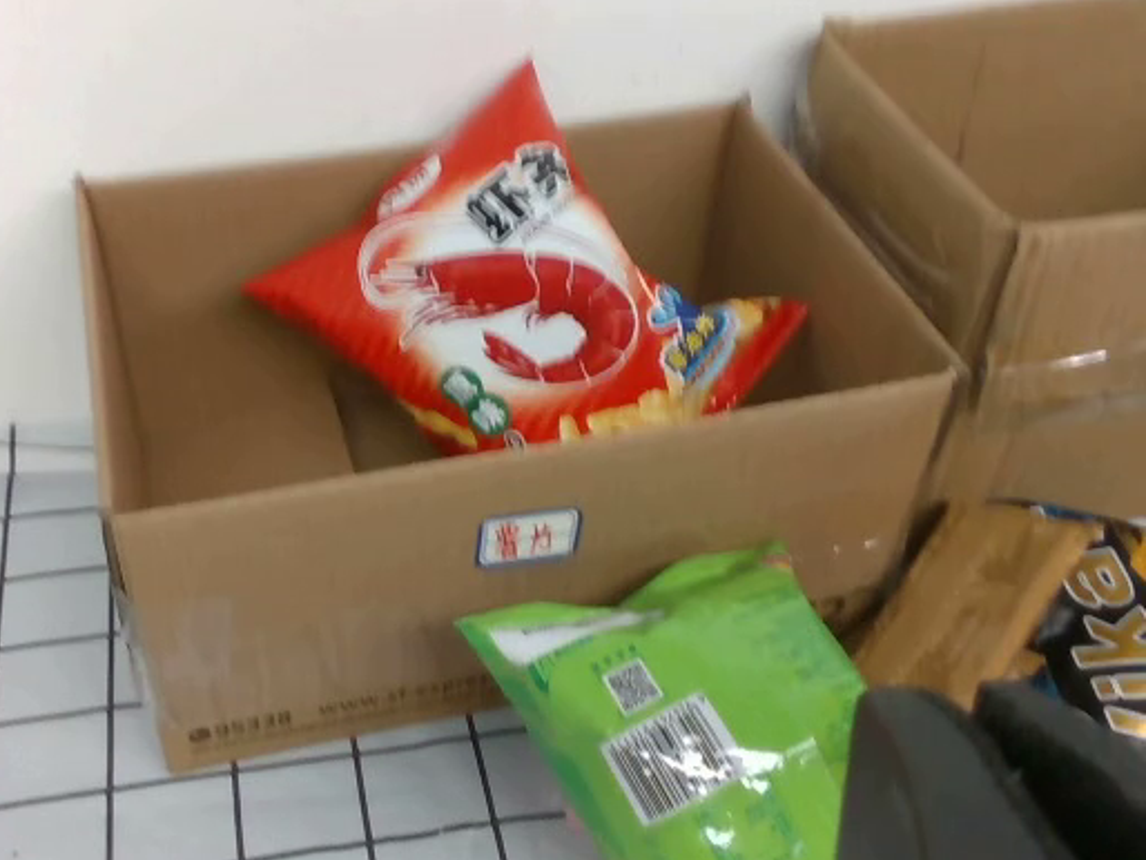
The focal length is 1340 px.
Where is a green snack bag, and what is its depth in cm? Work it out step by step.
Pixel: (687, 709)
Edges: (589, 829), (852, 666)
Span in pixels = √((852 − 589)² + (829 − 666)²) = 309 px
True span ≈ 10.2 cm
Depth = focal length × true span ÷ span in pixels = 1340 × 10.2 ÷ 309 = 44.2 cm
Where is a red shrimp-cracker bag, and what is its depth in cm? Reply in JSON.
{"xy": [484, 290], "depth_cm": 55.9}
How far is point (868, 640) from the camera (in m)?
0.538
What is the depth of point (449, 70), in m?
0.604
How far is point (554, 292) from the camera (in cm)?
55.2
